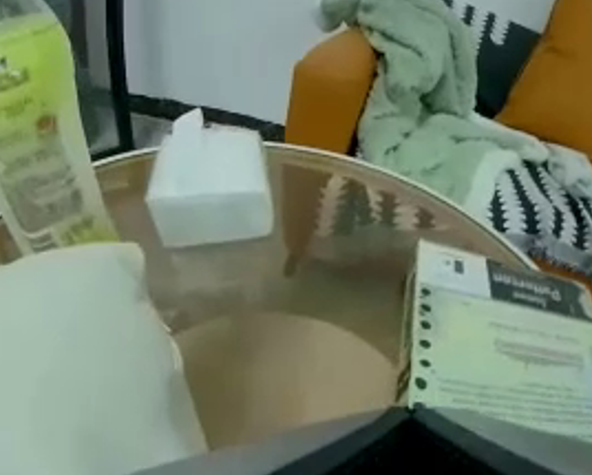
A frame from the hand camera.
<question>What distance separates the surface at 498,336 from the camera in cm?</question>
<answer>18.7</answer>
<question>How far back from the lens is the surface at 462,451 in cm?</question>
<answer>6.3</answer>
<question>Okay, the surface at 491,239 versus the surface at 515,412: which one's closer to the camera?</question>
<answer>surface at 515,412</answer>
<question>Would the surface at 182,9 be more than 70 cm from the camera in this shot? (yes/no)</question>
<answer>yes</answer>
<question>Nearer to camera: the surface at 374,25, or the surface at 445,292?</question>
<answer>surface at 445,292</answer>
